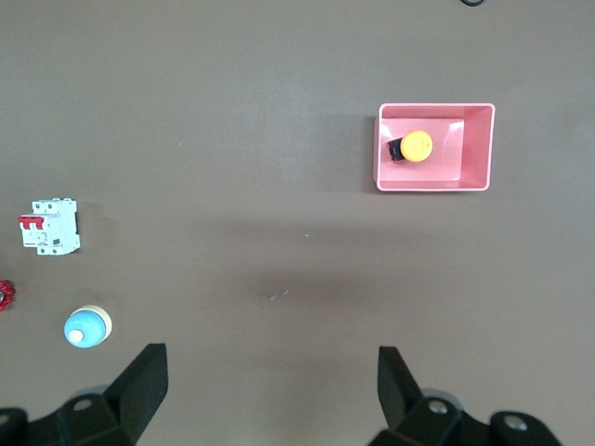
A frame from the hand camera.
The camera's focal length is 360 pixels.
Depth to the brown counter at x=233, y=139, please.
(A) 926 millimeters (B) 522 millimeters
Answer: B
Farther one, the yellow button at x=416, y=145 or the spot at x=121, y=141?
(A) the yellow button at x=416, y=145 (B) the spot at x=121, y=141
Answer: B
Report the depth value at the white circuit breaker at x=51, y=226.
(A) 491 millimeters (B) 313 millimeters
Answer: A
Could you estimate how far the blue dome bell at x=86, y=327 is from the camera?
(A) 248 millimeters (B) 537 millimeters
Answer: B
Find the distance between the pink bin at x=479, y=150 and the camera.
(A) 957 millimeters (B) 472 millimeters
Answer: B
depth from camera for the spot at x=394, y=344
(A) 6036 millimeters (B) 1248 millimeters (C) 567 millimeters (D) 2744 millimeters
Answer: C
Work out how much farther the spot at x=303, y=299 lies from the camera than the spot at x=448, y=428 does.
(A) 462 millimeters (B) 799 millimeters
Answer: A
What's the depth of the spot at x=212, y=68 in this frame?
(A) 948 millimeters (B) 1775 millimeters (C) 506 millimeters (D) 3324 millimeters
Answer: C
